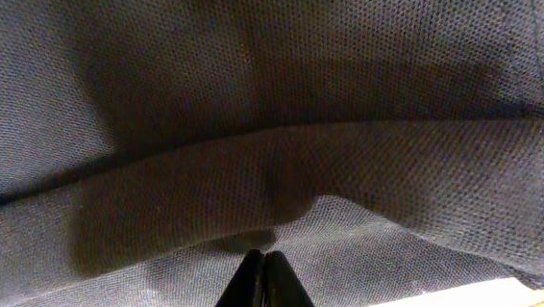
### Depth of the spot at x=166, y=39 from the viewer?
The camera is 6.7cm from the spot at x=166, y=39.

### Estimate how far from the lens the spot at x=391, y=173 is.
Close to 6.9cm.

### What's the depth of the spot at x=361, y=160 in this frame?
Approximately 7.1cm.

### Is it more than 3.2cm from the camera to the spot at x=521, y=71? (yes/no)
yes

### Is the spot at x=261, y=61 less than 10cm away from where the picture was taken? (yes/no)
yes

